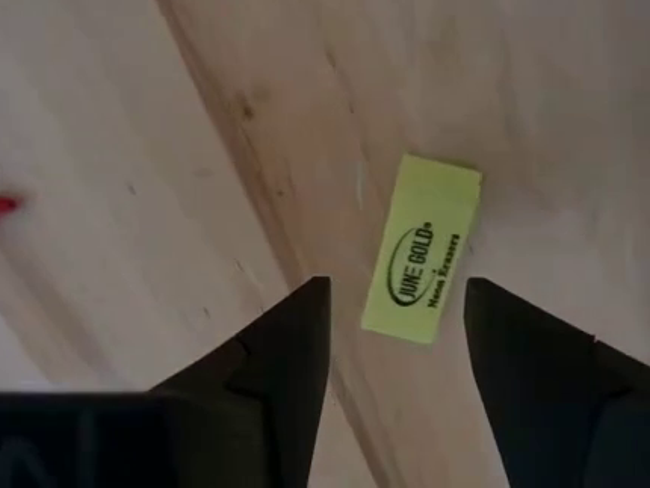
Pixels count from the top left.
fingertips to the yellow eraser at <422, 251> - 22 millimetres
